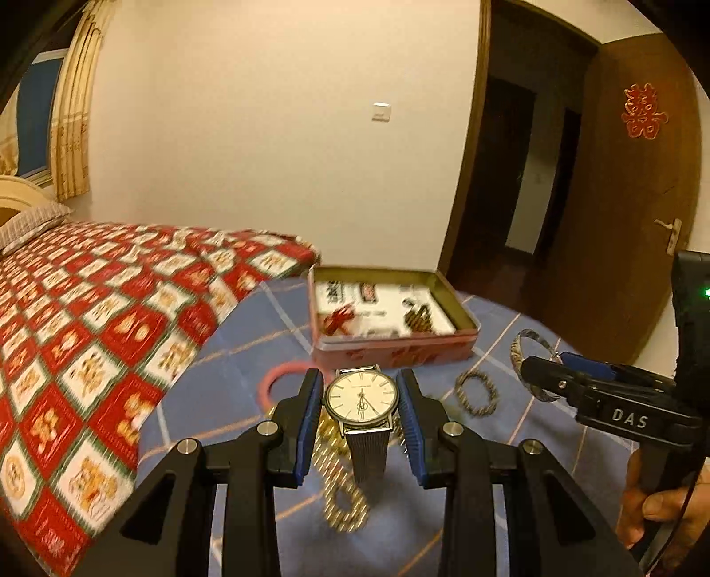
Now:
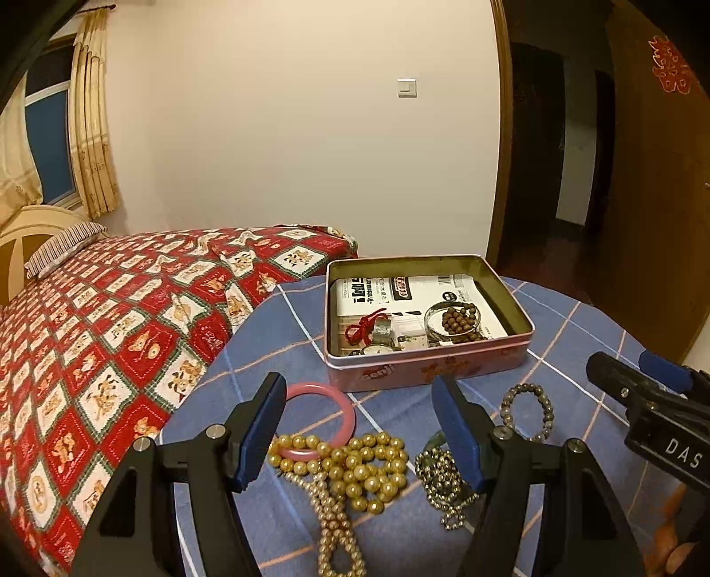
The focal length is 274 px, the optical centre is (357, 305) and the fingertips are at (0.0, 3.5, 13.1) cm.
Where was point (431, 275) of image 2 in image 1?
[394, 284]
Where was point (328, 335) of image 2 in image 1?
[316, 325]
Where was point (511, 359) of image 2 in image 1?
[461, 352]
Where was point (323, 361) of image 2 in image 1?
[308, 346]
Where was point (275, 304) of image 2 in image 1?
[259, 298]
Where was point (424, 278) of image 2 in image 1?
[388, 286]
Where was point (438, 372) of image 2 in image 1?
[404, 358]
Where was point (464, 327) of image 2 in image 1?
[420, 327]
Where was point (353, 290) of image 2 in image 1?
[328, 291]
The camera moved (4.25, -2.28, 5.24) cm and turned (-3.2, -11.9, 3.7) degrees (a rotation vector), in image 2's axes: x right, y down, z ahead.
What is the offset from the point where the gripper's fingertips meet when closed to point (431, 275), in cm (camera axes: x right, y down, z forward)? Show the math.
In image 1: (394, 284)
Lens distortion: too large to triangulate
Depth ≈ 34.7 cm
Right of the camera ≈ 9.7 cm
Down from the camera ≈ -4.0 cm
Offset = (right, down, depth) − fingertips = (9.7, -4.0, 34.7) − (0.0, 3.5, 13.1) = (9.7, -7.5, 21.6) cm
Would the fingertips close on that exact spot? no
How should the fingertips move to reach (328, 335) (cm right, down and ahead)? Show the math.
In image 1: (316, 325)
Lens distortion: small
Corrected for the turn = (316, 325) rotated by (3.2, 11.9, -3.7) degrees = (374, 310)
Shift in x = 374 − 328 = 46 px
Pixels from centre = 374 − 357 = 17 px
Depth = (focal length × move right − pixels from centre × move ahead) / shift = (274 × 4.25 − 17 × 5.24) / 46 = (1164.5 − 89.08) / 46 = 1075.42 / 46 = 23.4 cm
Right of the camera = (x − centre x) × depth / focal length = (328 − 357) × 23.4 / 274 = -2.5 cm
Down from the camera = (y − centre y) × depth / focal length = (335 − 305) × 23.4 / 274 = 2.6 cm
Offset = (right, down, depth) − fingertips = (-2.5, 2.6, 23.4) − (0.0, 3.5, 13.1) = (-2.5, -0.9, 10.3) cm
Would the fingertips close on that exact spot? no
